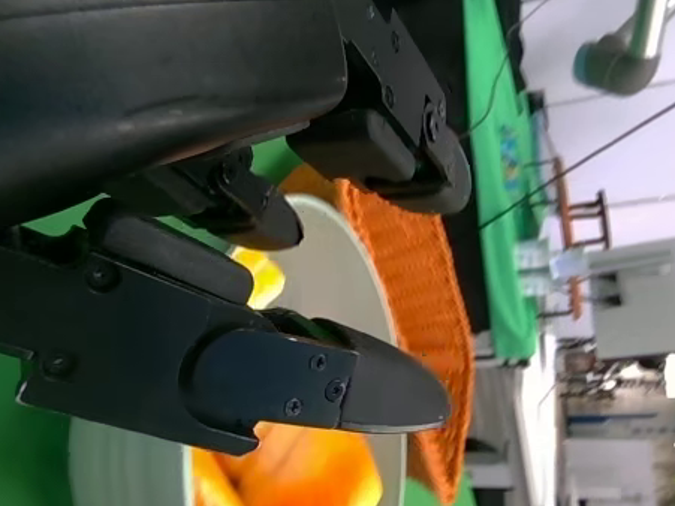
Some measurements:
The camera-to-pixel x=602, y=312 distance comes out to 1.5 m.
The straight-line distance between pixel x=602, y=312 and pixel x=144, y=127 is 1.6 m.
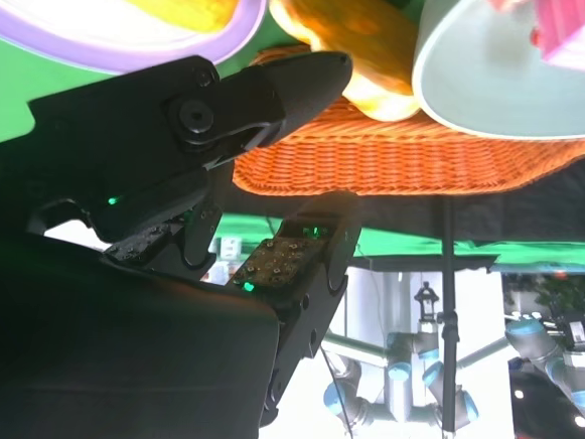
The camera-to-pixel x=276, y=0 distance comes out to 0.2 m.
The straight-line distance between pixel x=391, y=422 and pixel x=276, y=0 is 1.8 m.
